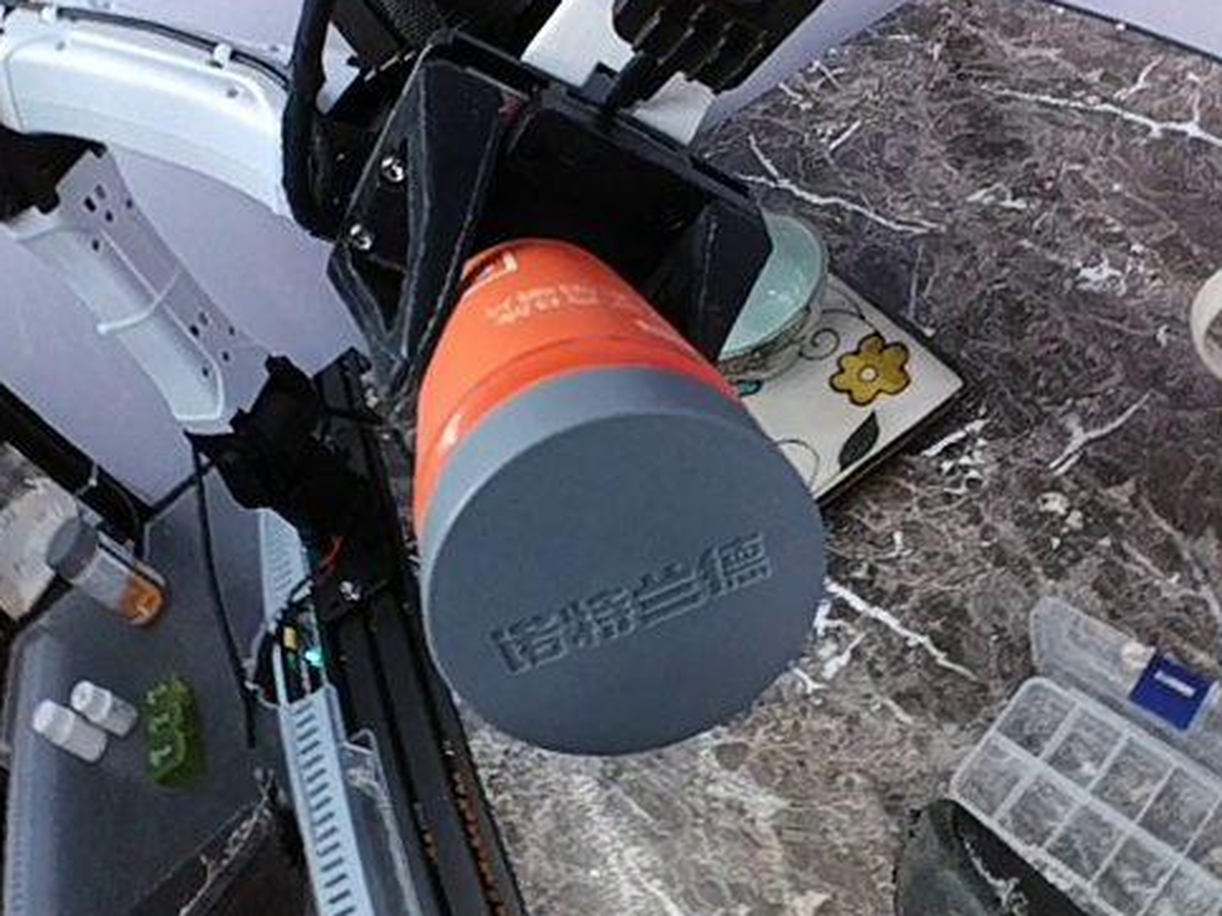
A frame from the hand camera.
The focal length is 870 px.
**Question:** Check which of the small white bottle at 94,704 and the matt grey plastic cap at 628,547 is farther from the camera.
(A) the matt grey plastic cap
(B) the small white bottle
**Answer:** B

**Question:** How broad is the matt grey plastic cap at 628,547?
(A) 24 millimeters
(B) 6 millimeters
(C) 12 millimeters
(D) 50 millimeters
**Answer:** D

